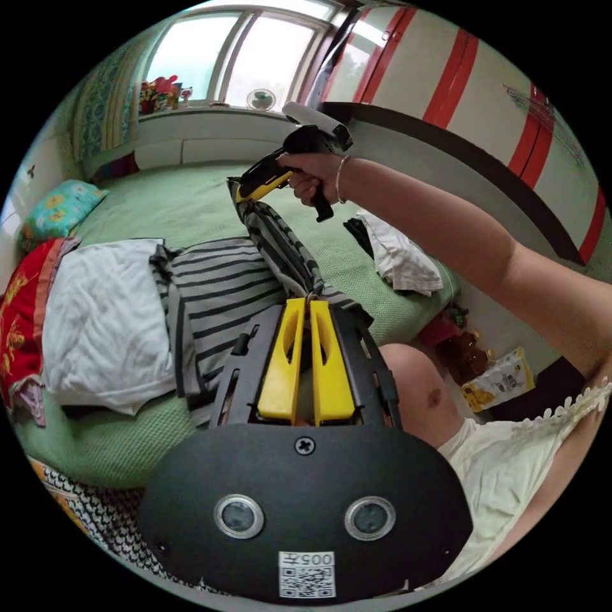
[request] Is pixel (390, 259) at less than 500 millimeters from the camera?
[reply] no
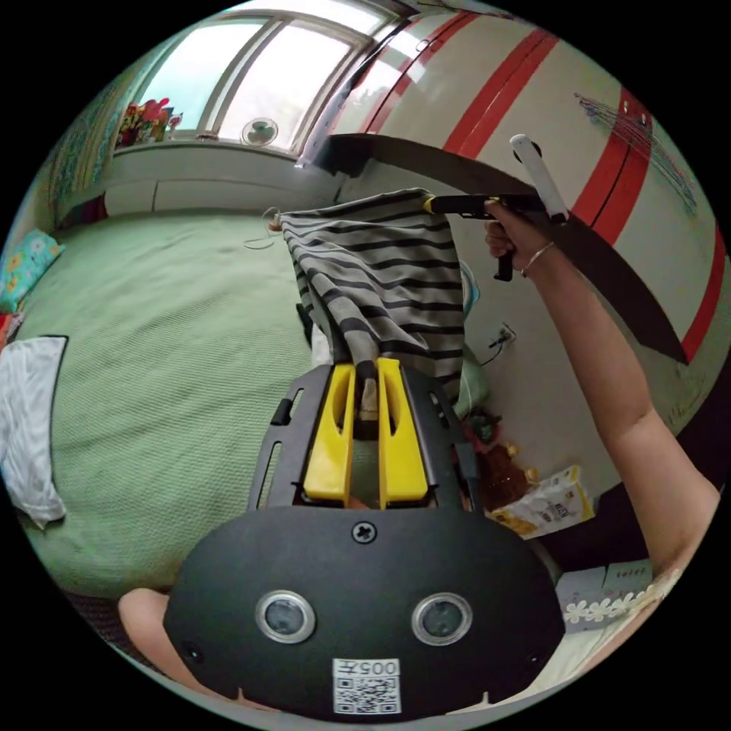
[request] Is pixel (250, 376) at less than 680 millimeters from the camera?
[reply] yes
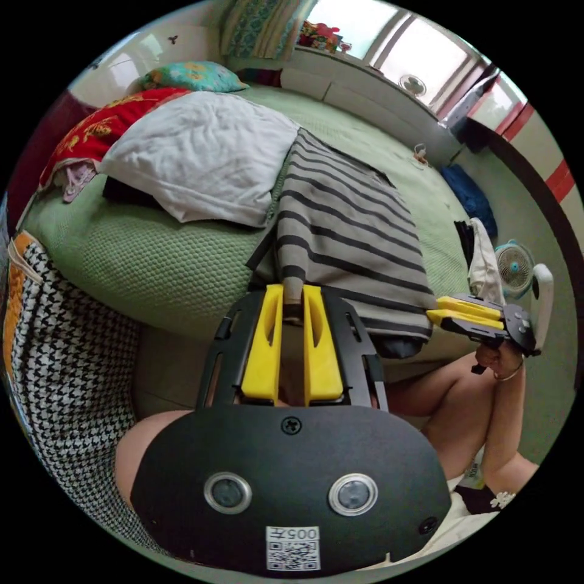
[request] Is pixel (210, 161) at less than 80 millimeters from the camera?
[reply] no
